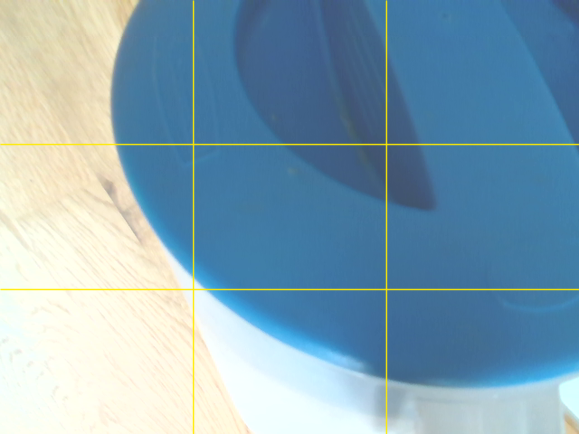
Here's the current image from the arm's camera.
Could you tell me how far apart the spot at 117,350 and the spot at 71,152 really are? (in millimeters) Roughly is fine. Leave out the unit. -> 174
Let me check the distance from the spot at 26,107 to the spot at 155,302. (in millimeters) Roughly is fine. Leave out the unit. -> 172
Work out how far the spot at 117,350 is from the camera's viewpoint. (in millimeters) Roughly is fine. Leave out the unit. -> 427
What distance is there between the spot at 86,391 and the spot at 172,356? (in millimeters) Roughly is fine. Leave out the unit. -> 71
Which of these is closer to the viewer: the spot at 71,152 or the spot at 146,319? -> spot at 71,152
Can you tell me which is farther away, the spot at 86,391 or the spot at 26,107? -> spot at 86,391
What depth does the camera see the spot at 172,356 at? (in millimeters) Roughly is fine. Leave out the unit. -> 450
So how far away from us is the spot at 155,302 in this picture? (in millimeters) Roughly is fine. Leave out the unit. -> 413
